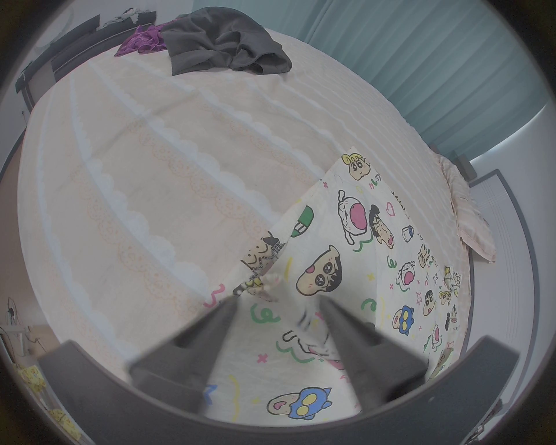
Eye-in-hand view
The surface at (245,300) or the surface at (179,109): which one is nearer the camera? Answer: the surface at (245,300)
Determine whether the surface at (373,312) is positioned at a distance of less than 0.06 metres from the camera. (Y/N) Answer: N
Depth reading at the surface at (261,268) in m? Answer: ~0.109 metres
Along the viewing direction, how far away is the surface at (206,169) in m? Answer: ~0.120 metres
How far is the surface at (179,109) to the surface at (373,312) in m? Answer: ~0.288 metres
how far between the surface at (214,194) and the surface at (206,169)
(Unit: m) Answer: ~0.027 metres
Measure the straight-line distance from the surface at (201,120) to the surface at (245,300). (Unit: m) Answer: ~0.180 metres
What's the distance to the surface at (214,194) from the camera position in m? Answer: ~0.116 metres
